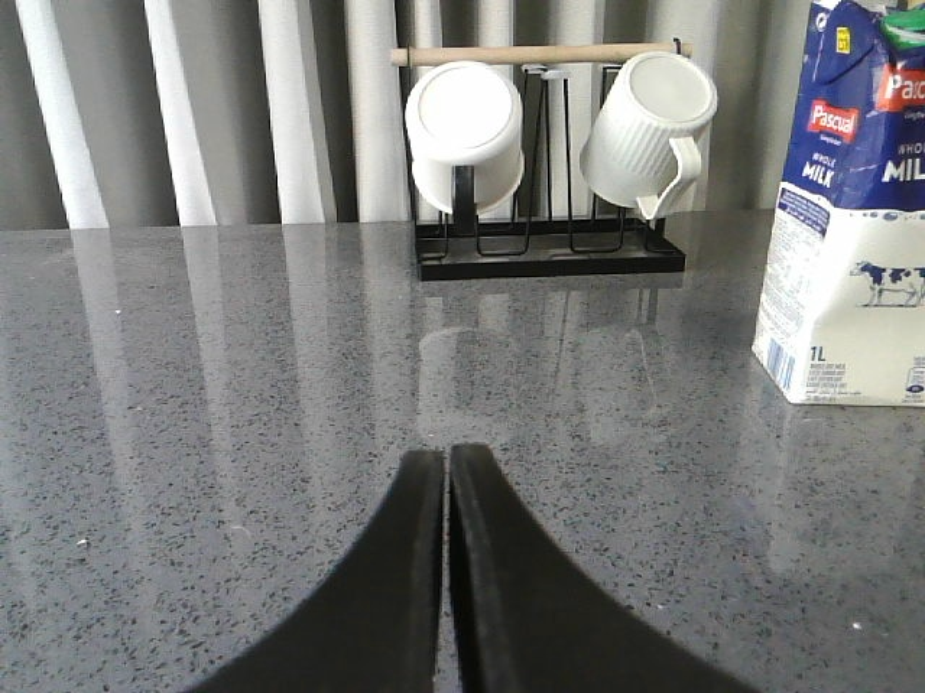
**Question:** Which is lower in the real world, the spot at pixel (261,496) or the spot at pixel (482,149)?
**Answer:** It's the spot at pixel (261,496).

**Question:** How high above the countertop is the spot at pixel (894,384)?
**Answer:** Its height is 1.5 cm.

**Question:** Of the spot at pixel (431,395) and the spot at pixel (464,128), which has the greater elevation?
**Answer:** It's the spot at pixel (464,128).

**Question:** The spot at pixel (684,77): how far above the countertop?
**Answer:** Its height is 15.3 cm.

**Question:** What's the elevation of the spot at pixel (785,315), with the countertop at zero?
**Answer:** Its height is 4.1 cm.

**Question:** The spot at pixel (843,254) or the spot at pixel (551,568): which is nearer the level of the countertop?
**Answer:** It's the spot at pixel (843,254).

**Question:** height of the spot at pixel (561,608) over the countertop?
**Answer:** Its height is 14.2 cm.

